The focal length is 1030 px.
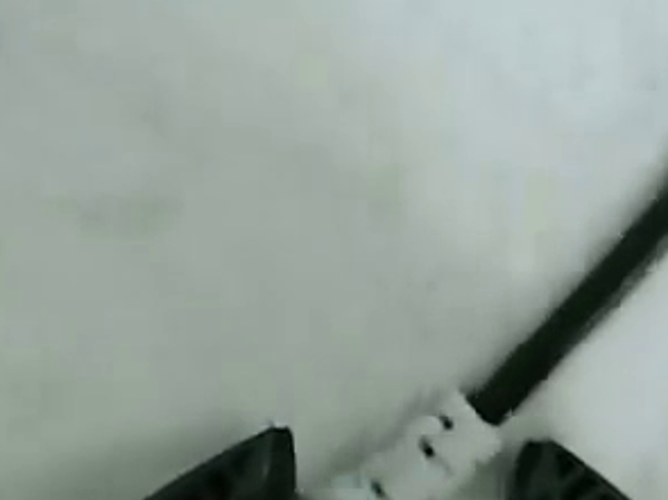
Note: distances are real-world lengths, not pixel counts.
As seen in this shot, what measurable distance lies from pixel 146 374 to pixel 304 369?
0.074 feet

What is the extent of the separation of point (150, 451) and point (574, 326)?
6.2 cm

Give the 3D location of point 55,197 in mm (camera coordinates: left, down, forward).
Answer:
(38, -7, 140)

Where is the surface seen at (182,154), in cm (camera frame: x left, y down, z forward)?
(2.0, -1.3, 13.7)

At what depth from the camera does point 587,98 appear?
0.132 m

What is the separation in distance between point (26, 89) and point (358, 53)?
4.4 cm

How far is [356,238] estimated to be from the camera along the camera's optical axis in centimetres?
13.8

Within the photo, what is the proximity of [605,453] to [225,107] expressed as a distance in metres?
0.070

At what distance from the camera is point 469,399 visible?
0.142 metres

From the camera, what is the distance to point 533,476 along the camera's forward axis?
0.393 ft

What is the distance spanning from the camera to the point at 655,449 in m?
0.141

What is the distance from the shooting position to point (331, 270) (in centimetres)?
13.9

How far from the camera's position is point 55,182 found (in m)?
0.139

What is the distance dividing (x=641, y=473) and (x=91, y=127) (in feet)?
0.290

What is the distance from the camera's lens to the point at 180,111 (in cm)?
13.6

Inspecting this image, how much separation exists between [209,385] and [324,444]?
18 mm

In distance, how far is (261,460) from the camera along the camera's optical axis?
12.6 centimetres

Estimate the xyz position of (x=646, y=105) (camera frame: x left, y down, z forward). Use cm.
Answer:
(-3.9, -1.8, 13.2)
